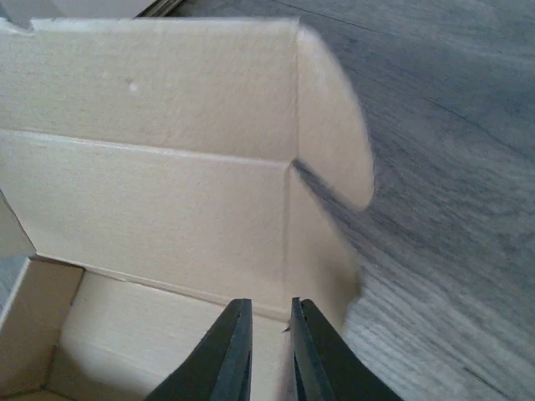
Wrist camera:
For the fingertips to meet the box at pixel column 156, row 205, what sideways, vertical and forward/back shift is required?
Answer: Left by 2.1 inches, then up by 0.2 inches, then forward by 2.5 inches
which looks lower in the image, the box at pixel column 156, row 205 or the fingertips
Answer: The fingertips
